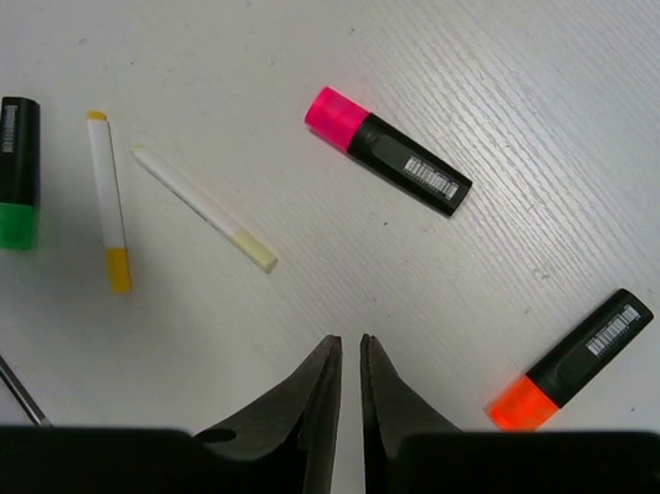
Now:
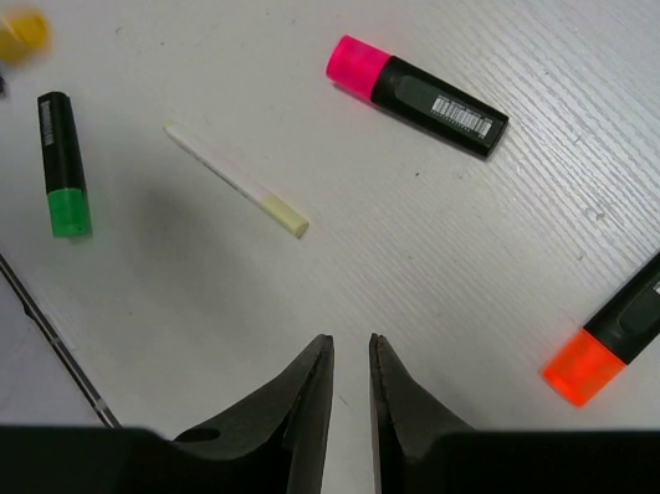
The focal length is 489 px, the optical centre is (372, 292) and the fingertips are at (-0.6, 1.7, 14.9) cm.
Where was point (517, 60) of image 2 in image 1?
[483, 130]
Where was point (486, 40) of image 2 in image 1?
[456, 108]
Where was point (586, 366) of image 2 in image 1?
[525, 408]
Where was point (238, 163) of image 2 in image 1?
[209, 195]
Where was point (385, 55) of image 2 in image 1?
[364, 111]
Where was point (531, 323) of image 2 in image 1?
[480, 366]
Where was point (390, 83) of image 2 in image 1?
[367, 139]
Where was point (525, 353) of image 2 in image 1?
[473, 392]
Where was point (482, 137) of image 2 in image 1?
[449, 198]
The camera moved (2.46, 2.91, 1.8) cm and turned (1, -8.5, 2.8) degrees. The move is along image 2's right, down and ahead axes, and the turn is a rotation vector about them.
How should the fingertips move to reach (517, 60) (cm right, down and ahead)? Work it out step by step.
Match in image 1: (483, 130)
Lens distortion: small
Without the rotation = (483, 130) rotated by (-1, 8.5, -2.8) degrees = (553, 125)
Shift in y = 125 - 60 = 65 px
Pixels from centre = 125 - 292 = -167 px
Depth = (focal length × move down - pixels from centre × move ahead) / shift = (489 × 2.91 - (-167) × 1.8) / 65 = (1422.99 - (-300.6)) / 65 = 1723.59 / 65 = 26.5 cm
Right of the camera ≈ 8.0 cm
Down from the camera ≈ -12.8 cm
Offset = (right, down, depth) - fingertips = (8.0, -12.8, 26.5) - (-0.6, 1.7, 14.9) = (8.6, -14.5, 11.6) cm
Between the fingers? no
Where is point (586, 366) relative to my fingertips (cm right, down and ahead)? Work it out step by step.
Match in image 1: (525, 408)
Lens distortion: small
Without the rotation = (525, 408) rotated by (-1, 8.5, -2.8) degrees = (616, 415)
Shift in y = 415 - 366 = 49 px
Pixels from centre = 415 - 292 = 123 px
Depth = (focal length × move down - pixels from centre × move ahead) / shift = (489 × 2.91 - 123 × 1.8) / 49 = (1422.99 - 221.4) / 49 = 1201.59 / 49 = 24.5 cm
Right of the camera = (x - centre x) × depth / focal length = (586 - 372) × 24.5 / 489 = 10.7 cm
Down from the camera = (y - centre y) × depth / focal length = (366 - 292) × 24.5 / 489 = 3.7 cm
Offset = (right, down, depth) - fingertips = (10.7, 3.7, 24.5) - (-0.6, 1.7, 14.9) = (11.3, 2.0, 9.6) cm
Between the fingers? no
